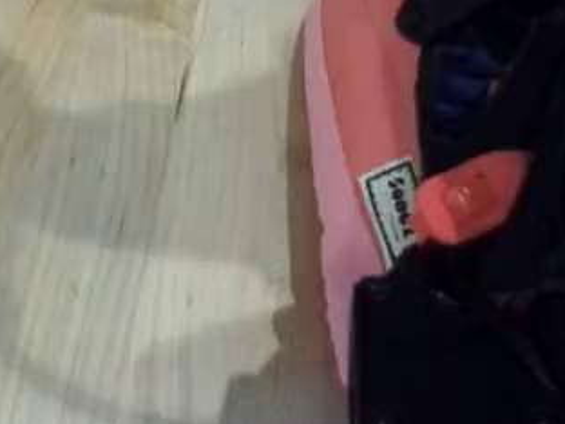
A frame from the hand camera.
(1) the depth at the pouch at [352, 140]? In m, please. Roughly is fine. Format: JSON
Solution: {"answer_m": 0.22}
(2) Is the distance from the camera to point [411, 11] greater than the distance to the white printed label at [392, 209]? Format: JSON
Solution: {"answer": false}
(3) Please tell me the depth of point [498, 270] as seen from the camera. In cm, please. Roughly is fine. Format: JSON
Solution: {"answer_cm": 16}
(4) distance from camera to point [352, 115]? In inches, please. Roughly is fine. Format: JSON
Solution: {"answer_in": 9}
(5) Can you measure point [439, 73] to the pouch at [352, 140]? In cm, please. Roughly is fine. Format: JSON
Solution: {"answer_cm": 6}
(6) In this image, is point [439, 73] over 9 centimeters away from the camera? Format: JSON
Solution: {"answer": true}
